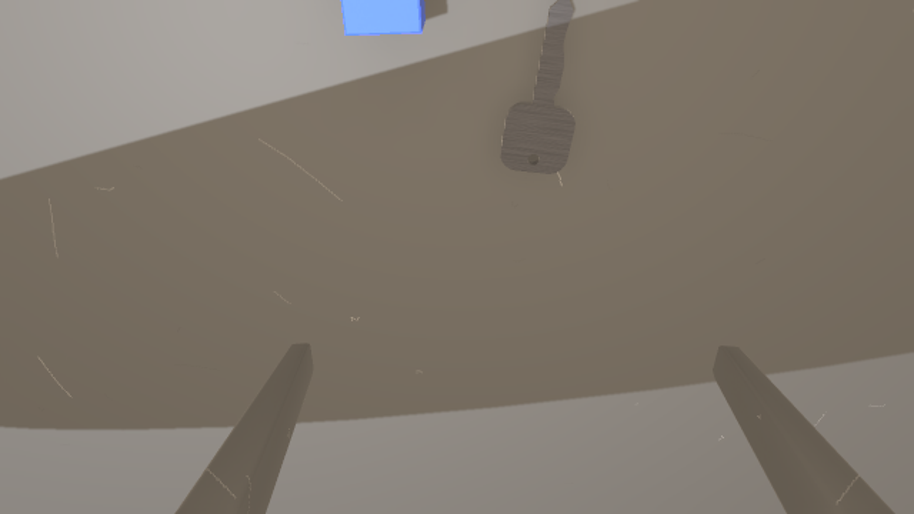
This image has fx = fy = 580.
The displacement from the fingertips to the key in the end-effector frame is 0.015 m right, 0.028 m up and 0.092 m forward.
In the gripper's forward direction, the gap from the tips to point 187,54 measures 0.093 m.
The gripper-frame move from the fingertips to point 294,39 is 0.064 m left, 0.051 m up and 0.093 m forward.
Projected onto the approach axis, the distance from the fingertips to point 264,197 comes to 0.095 m.
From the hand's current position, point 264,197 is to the left.
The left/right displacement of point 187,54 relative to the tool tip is 0.099 m left.
